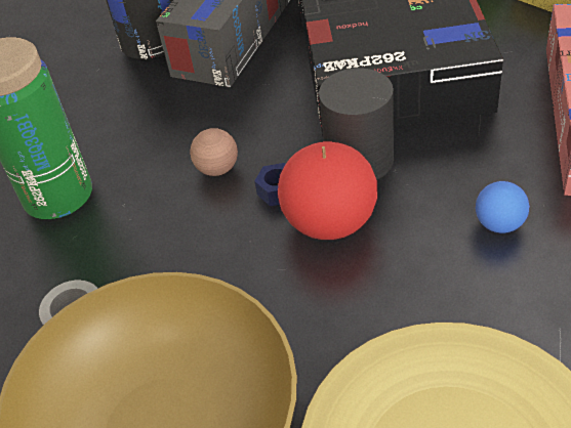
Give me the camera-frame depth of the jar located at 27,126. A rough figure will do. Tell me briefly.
The camera is 621 millimetres from the jar located at 27,126.
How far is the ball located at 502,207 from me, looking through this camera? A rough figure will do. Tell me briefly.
Roughly 611 millimetres from the viewpoint.
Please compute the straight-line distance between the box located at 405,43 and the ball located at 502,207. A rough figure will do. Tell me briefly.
roughly 191 millimetres
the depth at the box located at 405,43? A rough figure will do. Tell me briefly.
Its depth is about 720 millimetres.
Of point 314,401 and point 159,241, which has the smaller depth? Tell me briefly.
Point 314,401 sits closer.
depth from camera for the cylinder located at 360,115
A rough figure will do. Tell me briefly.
Its depth is about 637 millimetres.
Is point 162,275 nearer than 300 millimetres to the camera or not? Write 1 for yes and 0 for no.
0
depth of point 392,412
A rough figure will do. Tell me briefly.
Point 392,412 sits about 538 millimetres away.
